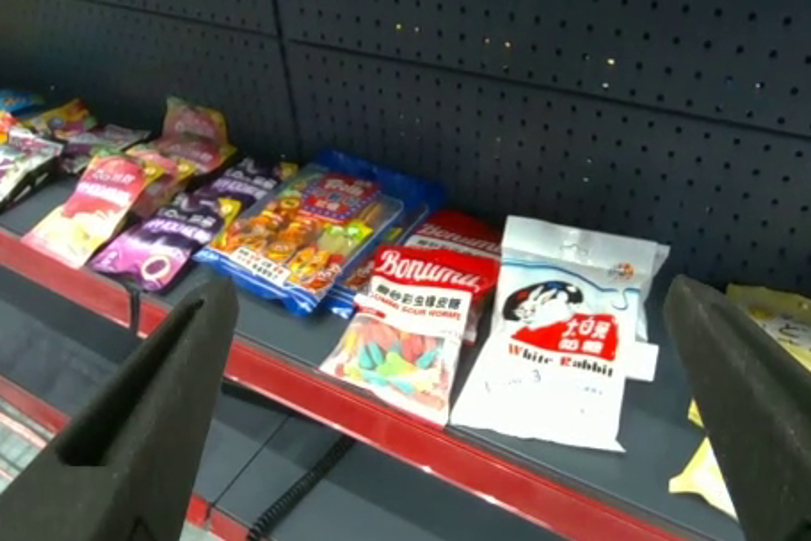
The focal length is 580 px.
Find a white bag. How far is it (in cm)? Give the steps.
Pixel: (541, 394)
Opposite edges: (493, 318), (633, 351)
Apparent span = √((633 − 493)² + (351 − 318)²) = 144 px
Real span ≈ 12.1 cm
Distance = focal length × real span ÷ apparent span = 580 × 12.1 ÷ 144 = 48.7 cm
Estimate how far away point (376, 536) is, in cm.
84.9
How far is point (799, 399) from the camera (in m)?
0.092
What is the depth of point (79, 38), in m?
0.854
